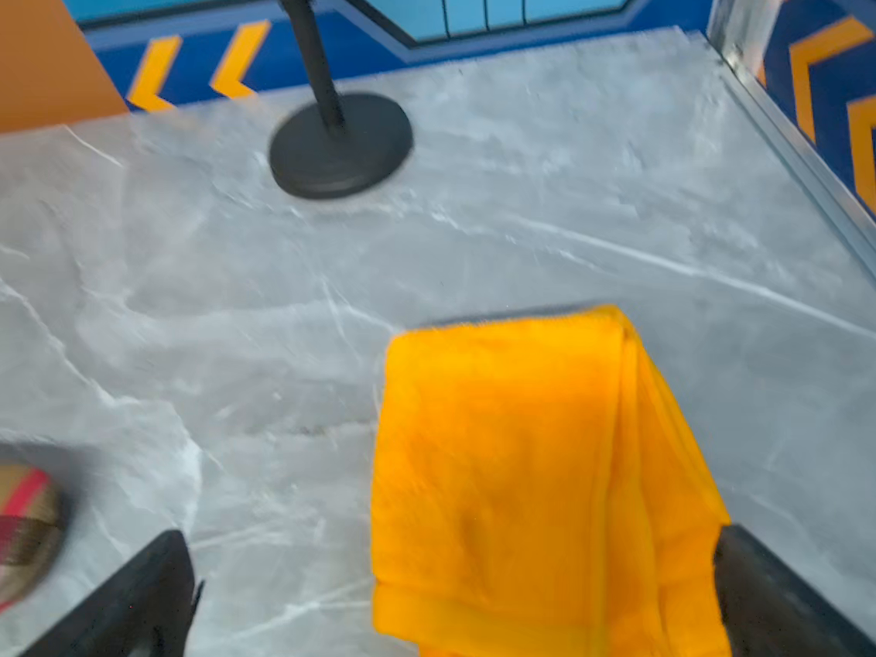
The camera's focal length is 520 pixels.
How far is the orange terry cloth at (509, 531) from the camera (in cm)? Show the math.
True size: about 14.0 cm
Opposite edges: (372, 540), (728, 517)
Apparent size = sqrt((728 - 372)^2 + (540 - 517)^2) = 357 px
Depth = focal length * true size / apparent size = 520 * 14.0 / 357 = 20.4 cm
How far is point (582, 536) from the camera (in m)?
0.20
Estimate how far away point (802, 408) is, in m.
0.25
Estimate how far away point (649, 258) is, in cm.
32.0
